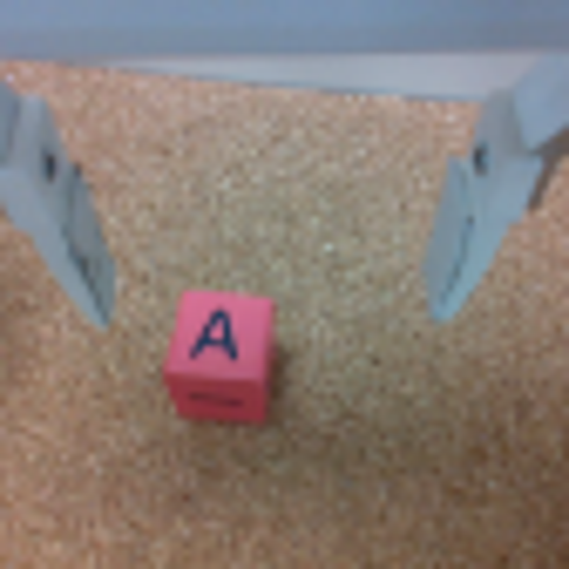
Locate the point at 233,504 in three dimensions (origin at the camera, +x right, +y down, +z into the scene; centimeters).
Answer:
(-2.0, 7.8, 25.5)

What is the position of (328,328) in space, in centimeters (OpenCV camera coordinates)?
(1.6, 1.8, 29.7)

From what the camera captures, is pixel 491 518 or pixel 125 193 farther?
pixel 125 193

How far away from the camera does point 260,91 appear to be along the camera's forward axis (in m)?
0.389

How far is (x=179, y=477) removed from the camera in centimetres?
26.1

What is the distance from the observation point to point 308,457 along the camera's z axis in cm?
26.4

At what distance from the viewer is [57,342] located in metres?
0.296

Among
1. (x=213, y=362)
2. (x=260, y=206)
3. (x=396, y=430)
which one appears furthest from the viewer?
(x=260, y=206)

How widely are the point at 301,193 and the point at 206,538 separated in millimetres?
167

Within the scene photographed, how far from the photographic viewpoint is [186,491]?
258 mm

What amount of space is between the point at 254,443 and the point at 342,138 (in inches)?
6.73

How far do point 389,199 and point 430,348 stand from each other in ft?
0.273

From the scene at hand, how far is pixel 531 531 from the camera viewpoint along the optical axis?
0.247 metres

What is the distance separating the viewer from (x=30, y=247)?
0.327 m

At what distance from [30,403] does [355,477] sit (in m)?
0.129

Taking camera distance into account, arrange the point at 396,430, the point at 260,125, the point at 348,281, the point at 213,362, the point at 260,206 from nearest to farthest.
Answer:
1. the point at 213,362
2. the point at 396,430
3. the point at 348,281
4. the point at 260,206
5. the point at 260,125

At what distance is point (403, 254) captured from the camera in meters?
0.320

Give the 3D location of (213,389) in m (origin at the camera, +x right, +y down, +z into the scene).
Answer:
(-0.028, 0.037, 0.253)

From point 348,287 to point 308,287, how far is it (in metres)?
0.018

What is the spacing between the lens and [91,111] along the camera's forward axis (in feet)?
1.251

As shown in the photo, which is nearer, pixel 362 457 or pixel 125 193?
pixel 362 457

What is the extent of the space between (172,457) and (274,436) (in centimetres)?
3.8

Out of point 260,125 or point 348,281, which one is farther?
point 260,125
